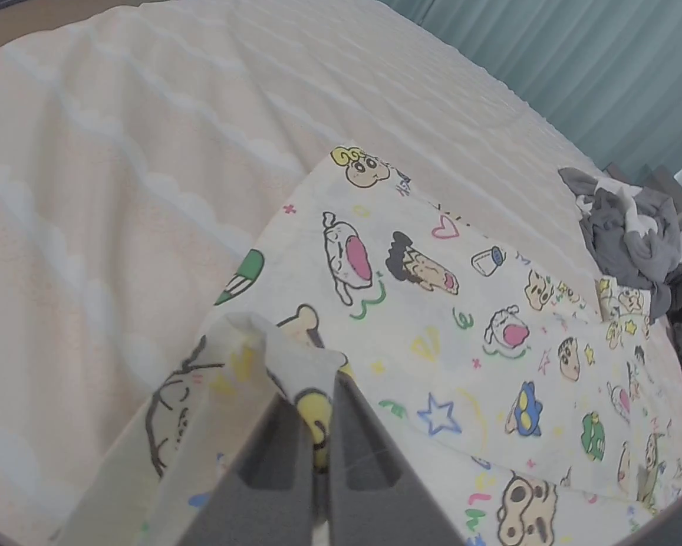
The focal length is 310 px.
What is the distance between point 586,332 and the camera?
0.28 meters

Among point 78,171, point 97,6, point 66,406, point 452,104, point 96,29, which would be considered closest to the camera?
point 66,406

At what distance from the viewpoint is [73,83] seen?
0.480 feet

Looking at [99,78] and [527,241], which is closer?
[99,78]

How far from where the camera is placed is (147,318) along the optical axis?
0.395 feet

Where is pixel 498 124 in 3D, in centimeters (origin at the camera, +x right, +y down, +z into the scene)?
(32.4, -28.4, 53.0)

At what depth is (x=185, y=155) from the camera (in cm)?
16.9

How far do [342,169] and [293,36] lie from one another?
28.7cm

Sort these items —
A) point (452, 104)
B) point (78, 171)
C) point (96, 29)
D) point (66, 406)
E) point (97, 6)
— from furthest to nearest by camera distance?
point (97, 6) > point (452, 104) > point (96, 29) > point (78, 171) > point (66, 406)

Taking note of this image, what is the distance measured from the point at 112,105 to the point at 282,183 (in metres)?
0.14

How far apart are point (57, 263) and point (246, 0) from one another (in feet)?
1.66

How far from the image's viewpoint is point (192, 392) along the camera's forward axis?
107 mm

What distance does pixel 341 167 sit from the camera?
212mm

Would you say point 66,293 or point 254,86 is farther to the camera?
point 254,86

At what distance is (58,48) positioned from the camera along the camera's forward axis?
5.94 inches

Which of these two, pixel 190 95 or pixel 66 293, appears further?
pixel 190 95

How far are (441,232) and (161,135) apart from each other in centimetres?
21.8

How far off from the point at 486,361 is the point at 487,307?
0.150 ft

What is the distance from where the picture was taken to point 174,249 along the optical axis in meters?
0.14

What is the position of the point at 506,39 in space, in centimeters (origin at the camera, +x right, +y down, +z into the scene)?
(72.2, -93.3, 95.4)

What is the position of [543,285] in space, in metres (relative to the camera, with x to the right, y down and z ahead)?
(0.193, 0.019, 0.266)

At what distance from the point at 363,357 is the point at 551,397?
17.4 cm

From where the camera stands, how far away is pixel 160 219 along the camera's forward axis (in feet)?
0.47
